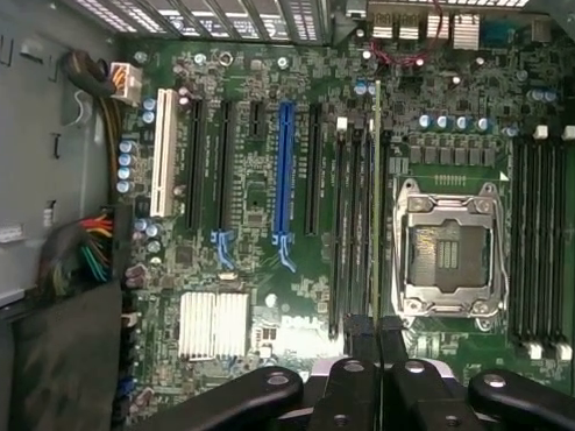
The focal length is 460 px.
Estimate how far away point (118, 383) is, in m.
0.299
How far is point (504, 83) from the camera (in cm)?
32.4
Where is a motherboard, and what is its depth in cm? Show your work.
Position in the image: (310, 188)
Edge pixels: (136, 230), (574, 204)
Apparent span = √((574 − 136)² + (230 − 204)²) = 439 px
True span ≈ 30.2 cm
Distance = focal length × true span ÷ apparent span = 460 × 30.2 ÷ 439 = 31.6 cm
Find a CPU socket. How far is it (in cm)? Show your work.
Position in the image: (449, 252)
Edge pixels: (449, 195), (449, 316)
Apparent span = 316 − 195 = 121 px
True span ≈ 8.2 cm
Distance = focal length × true span ÷ apparent span = 460 × 8.2 ÷ 121 = 31.2 cm
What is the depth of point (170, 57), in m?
0.319
